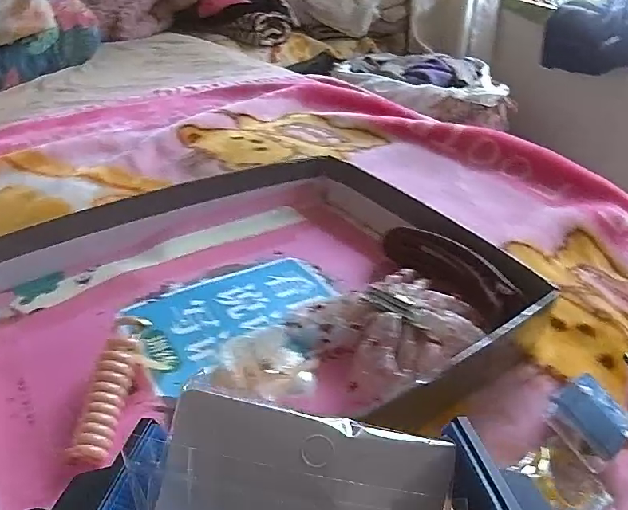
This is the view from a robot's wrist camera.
**Question:** Can you tell me which is farther away, the coil @ (106, 406) or the bagged earring card @ (302, 493)? Answer in a sentence.
**Answer:** Between the coil @ (106, 406) and the bagged earring card @ (302, 493), the more distant from the lens is the coil.

**Question:** Estimate depth: the spot at pixel (508, 227). [inches] Round it. Answer in a sentence.
**Answer:** From where the picture was taken, the spot at pixel (508, 227) is about 16 in away.

**Question:** Tell me the distance from the camera to the spot at pixel (73, 311). [inches] Round it. Answer in a sentence.
**Answer:** The spot at pixel (73, 311) appears at a camera distance of 11 in.

**Question:** How far is the box @ (461, 370) from me, looking through this camera? [inches] Round it. Answer in a sentence.
**Answer:** The photo places the box @ (461, 370) at a depth of 8 in.

**Question:** Camera distance of the spot at pixel (572, 14)? [inches] Round it. Answer in a sentence.
**Answer:** The z-distance from the camera to the spot at pixel (572, 14) is 55 in.

**Question:** So how far is the box @ (461, 370) from the bagged earring card @ (302, 493)? [inches] Round it. Answer in a sentence.
**Answer:** The distance separating the box @ (461, 370) and the bagged earring card @ (302, 493) is roughly 5 in.

